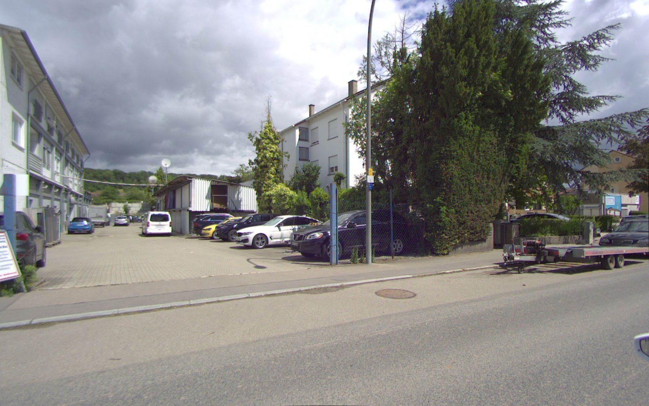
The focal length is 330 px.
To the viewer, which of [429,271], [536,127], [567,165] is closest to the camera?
[429,271]

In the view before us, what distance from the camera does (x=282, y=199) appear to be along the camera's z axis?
22.4m

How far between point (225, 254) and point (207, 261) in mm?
1816

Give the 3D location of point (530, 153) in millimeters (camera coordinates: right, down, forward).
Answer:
(8393, -2073, 13716)

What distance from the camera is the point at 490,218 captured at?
49.1 ft

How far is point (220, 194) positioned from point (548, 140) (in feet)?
77.0

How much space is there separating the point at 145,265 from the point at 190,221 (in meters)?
15.4

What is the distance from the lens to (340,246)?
1111cm

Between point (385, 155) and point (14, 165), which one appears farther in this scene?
point (14, 165)

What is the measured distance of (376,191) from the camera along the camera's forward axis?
1491 cm

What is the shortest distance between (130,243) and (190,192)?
10.3 meters

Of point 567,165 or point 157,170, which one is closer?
point 567,165

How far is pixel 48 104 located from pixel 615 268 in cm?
3380

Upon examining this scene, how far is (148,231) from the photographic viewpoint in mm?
26788

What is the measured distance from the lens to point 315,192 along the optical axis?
19.4 meters

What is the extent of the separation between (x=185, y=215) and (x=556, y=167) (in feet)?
87.3

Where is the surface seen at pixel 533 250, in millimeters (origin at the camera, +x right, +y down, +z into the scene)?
(5577, 1180, 9004)

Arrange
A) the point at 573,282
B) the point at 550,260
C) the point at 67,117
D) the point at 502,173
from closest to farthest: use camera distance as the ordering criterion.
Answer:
the point at 573,282
the point at 550,260
the point at 502,173
the point at 67,117

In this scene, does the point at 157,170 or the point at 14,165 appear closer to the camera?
the point at 14,165

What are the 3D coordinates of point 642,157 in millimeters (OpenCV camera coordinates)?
(28360, -4142, 29917)

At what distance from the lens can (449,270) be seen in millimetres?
8922

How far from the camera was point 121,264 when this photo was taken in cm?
977

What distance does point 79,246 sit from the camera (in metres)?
15.7
